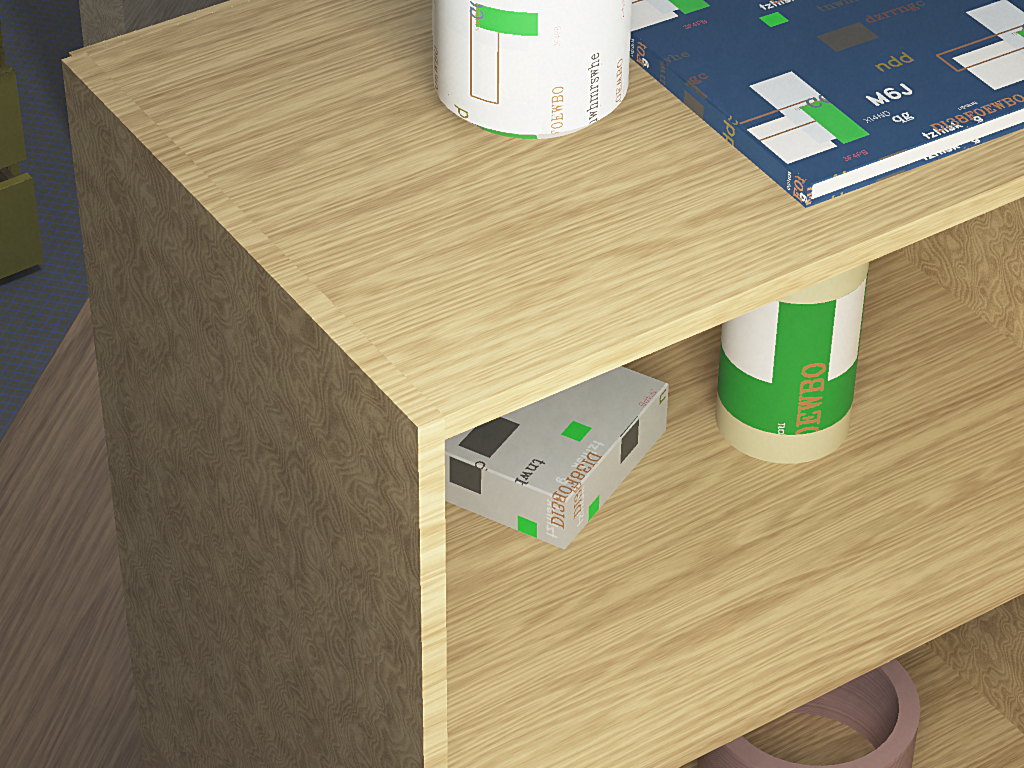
Going straight from the surface at (676, 150) to the box at (557, 454) covers 18.1 cm.
The estimated depth of the surface at (911, 653) from the camera is 124.9 cm.
The depth of the surface at (676, 150) is 87.2 cm.
The estimated depth of the surface at (674, 508) from the camera is 103.2 cm.
In this image, the depth of the box at (557, 454) is roughly 101.7 cm.
When the surface at (865, 351) and the surface at (569, 69) are compared by distance to the camera, the closer is the surface at (569, 69).
